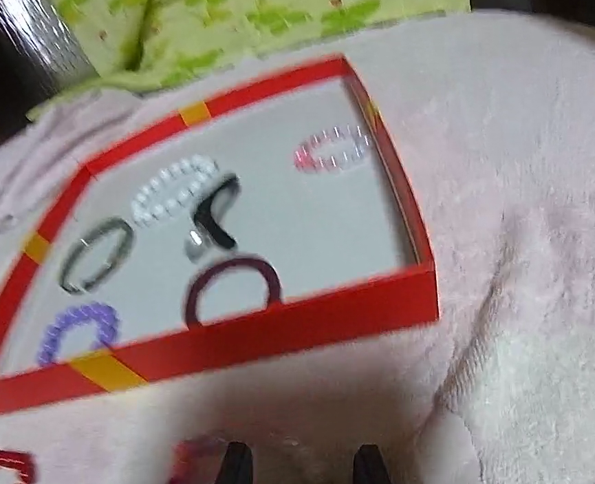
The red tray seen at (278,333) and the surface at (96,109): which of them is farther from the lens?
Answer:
The surface at (96,109)
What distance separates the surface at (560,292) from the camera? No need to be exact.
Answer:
Approx. 143 millimetres
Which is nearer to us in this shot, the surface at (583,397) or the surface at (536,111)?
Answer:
The surface at (583,397)
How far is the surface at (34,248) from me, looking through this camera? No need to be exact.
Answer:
Approx. 291 millimetres
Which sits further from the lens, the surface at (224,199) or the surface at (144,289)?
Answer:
The surface at (224,199)
